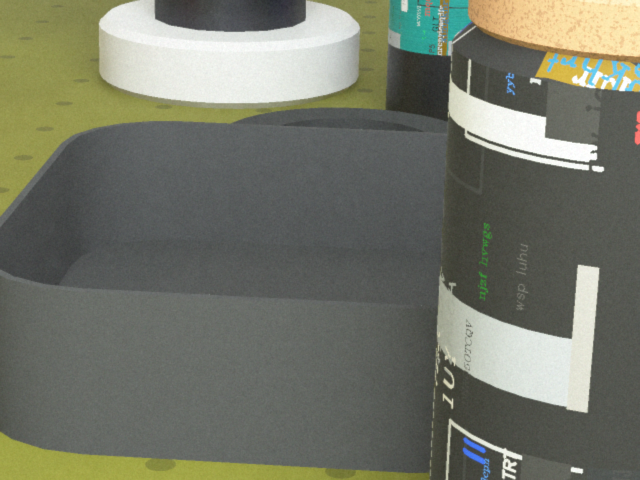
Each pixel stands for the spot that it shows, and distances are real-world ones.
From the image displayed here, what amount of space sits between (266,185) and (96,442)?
0.631ft

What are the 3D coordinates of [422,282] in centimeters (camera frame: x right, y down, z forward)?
(3.8, 1.6, 63.5)

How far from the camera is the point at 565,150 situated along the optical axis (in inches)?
15.06

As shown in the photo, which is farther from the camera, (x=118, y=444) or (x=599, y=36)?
(x=118, y=444)

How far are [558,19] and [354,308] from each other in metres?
0.127

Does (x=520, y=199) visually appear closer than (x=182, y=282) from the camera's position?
Yes

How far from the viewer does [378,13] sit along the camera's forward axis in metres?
1.142

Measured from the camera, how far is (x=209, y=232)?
0.673 meters

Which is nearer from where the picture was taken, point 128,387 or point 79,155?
point 128,387

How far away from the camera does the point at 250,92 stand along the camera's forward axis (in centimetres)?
88.2

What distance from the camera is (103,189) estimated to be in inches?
25.83

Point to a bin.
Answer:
[222,347]

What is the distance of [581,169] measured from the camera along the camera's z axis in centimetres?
38.2

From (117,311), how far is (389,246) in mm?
206

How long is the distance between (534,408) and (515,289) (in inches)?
1.15

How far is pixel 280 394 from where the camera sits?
487 millimetres

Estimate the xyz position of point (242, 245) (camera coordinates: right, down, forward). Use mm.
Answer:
(-30, 2, 670)

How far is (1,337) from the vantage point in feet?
1.635
